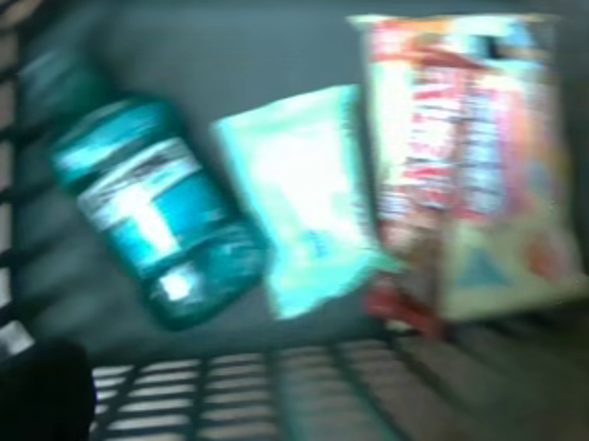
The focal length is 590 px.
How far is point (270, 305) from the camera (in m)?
0.37
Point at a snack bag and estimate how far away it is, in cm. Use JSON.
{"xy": [471, 159], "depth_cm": 38.2}
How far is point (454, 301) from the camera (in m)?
0.37
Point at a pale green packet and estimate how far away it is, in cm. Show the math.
Location: (303, 197)
Edges: (282, 98), (346, 292)
Size in pixels = √((346 − 282)² + (292 − 98)²) = 204 px
Actual size ≈ 13.1 cm
Distance from the camera = focal length × actual size ÷ size in pixels = 590 × 13.1 ÷ 204 = 37.9 cm
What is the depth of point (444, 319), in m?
0.36
